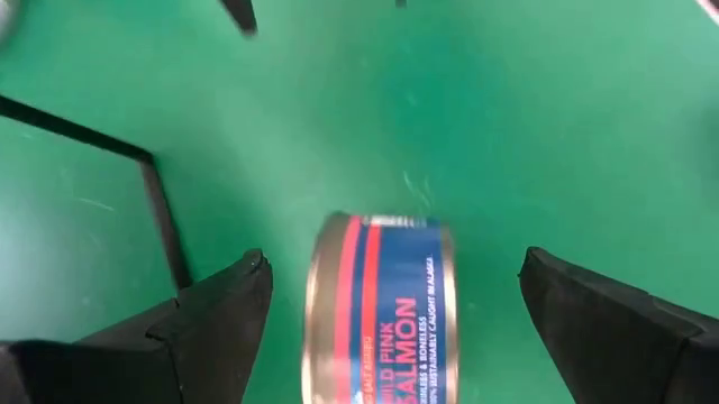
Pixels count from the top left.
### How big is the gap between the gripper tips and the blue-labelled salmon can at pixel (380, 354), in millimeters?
25

